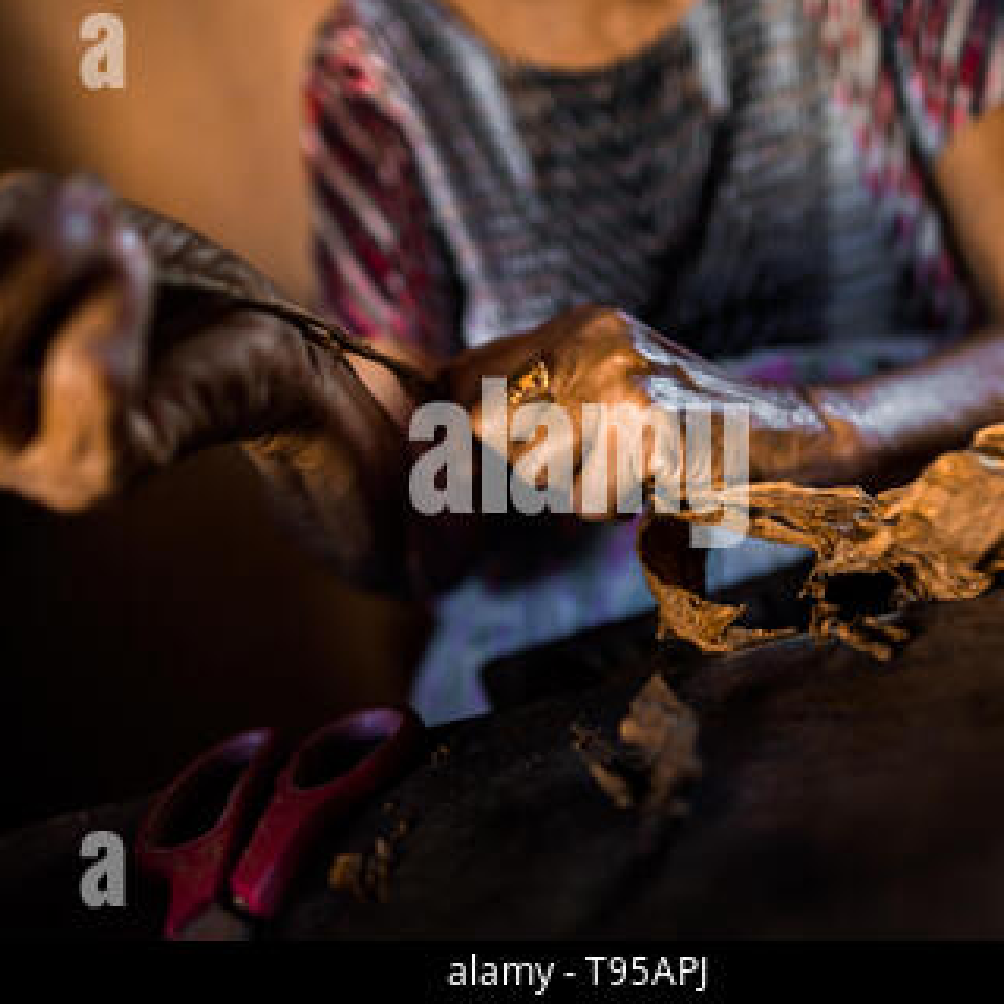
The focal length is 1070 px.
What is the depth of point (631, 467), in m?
0.294
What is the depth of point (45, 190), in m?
0.208
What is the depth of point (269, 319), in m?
0.267
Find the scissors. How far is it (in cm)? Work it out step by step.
Position in the image: (253, 838)
Edges: (165, 923), (407, 709)
Apparent span = sqrt((407 - 165)^2 + (923 - 709)^2) = 323 px
Actual span: about 9.0 cm
Depth = focal length * actual span / apparent span = 1070 * 9.0 / 323 = 29.8 cm
